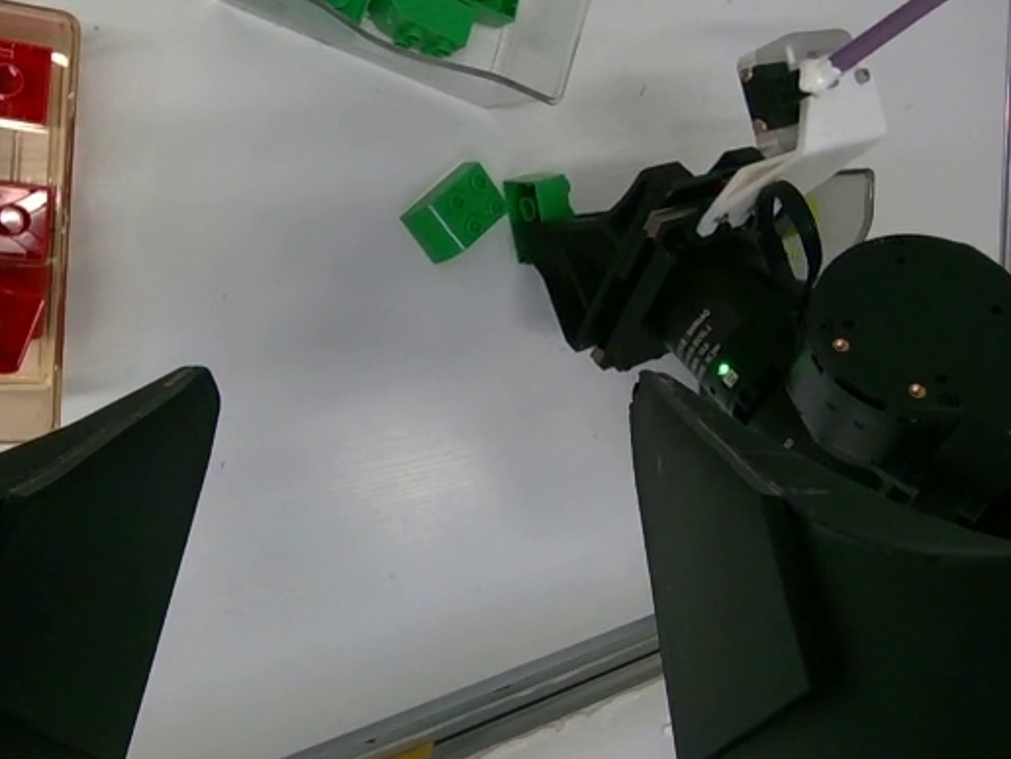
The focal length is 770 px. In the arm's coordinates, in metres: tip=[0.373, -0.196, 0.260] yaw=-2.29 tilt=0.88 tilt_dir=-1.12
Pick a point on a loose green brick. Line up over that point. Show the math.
Loose green brick: at (455, 208)
Going straight down, the gripper lands at: (212, 292)
Gap right in the picture ≈ 0.118 m
Gap up in the picture ≈ 0.042 m
Picture right, in the arm's axes = (cos(yaw), sin(yaw)) = (cos(-2.29), sin(-2.29)) = (-0.659, -0.752)
Picture up, in the arm's axes = (-sin(yaw), cos(yaw)) = (0.752, -0.659)
Move = gap right * picture right + gap up * picture up = 0.118 * (-0.659, -0.752) + 0.042 * (0.752, -0.659) = (-0.046, -0.116) m
Goal = tip + move = (0.373, -0.196) + (-0.046, -0.116) = (0.327, -0.312) m
Length of the move = sqrt((-0.046)^2 + (-0.116)^2) = 0.125 m
Lined up to begin with (within 0.02 m)? 0.125 >= 0.02, so no
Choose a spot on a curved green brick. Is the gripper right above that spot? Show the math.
Curved green brick: at (537, 197)
Going straight down, the gripper lands at: (212, 292)
Gap right in the picture ≈ 0.161 m
Gap up in the picture ≈ 0.049 m
Picture right, in the arm's axes = (cos(yaw), sin(yaw)) = (cos(-2.29), sin(-2.29)) = (-0.659, -0.752)
Picture up, in the arm's axes = (-sin(yaw), cos(yaw)) = (0.752, -0.659)
Move = gap right * picture right + gap up * picture up = 0.161 * (-0.659, -0.752) + 0.049 * (0.752, -0.659) = (-0.069, -0.153) m
Goal = tip + move = (0.373, -0.196) + (-0.069, -0.153) = (0.304, -0.349) m
Length of the move = sqrt((-0.069)^2 + (-0.153)^2) = 0.168 m
Lined up (within 0.02 m)? 0.168 >= 0.02, so no
